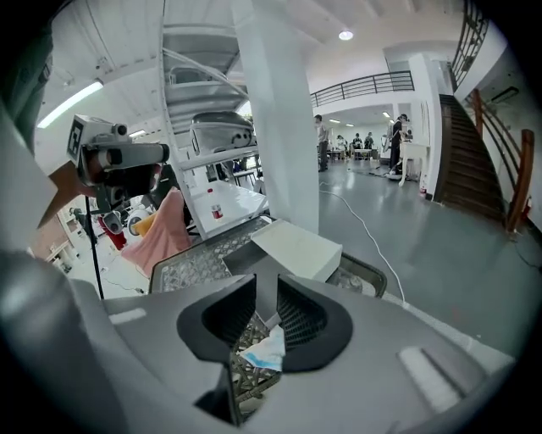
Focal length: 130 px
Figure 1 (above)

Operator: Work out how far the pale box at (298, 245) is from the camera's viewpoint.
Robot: From the viewpoint of this photo, the pale box at (298, 245) is 13.9 inches away.
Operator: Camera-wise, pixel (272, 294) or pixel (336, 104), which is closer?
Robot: Of pixel (272, 294) and pixel (336, 104), nearest the camera position is pixel (272, 294).
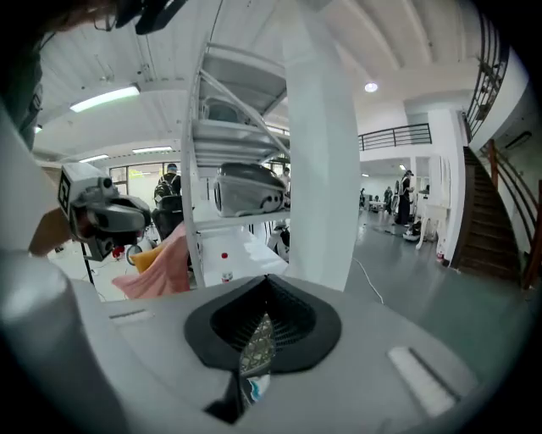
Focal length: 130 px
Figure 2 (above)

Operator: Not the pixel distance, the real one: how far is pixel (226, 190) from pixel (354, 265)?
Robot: The distance from pixel (226, 190) to pixel (354, 265) is 62.2 inches.
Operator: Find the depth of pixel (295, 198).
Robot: Relative to the camera, pixel (295, 198) sits at a depth of 22.9 inches.
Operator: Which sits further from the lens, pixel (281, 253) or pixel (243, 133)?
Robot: Depth comparison of pixel (243, 133) and pixel (281, 253): the farther is pixel (281, 253).
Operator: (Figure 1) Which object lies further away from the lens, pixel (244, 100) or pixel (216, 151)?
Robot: Of the two, pixel (244, 100) and pixel (216, 151), the farther is pixel (244, 100).
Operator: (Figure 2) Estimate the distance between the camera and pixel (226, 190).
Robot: Along the camera's viewing axis, pixel (226, 190) is 22.2 inches out.
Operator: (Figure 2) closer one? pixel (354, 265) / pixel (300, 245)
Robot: Weighing pixel (354, 265) against pixel (300, 245) for camera distance, the nearer is pixel (300, 245).
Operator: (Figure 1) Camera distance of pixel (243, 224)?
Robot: The depth at pixel (243, 224) is 26.6 inches.
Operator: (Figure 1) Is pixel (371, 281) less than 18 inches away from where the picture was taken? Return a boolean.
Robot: True
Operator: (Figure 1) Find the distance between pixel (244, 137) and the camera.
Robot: The depth of pixel (244, 137) is 29.1 inches.
